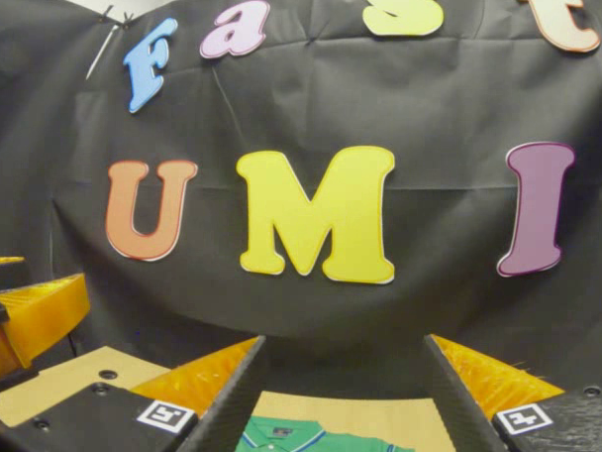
Question: What's the z-distance of the surface at (598, 104) from the camera?
Answer: ~40.5cm.

Question: Say the depth of the surface at (583, 270).
Answer: ~47.0cm.

Question: Check if the surface at (307, 126) is closer to camera than the surface at (142, 211).
Answer: Yes.

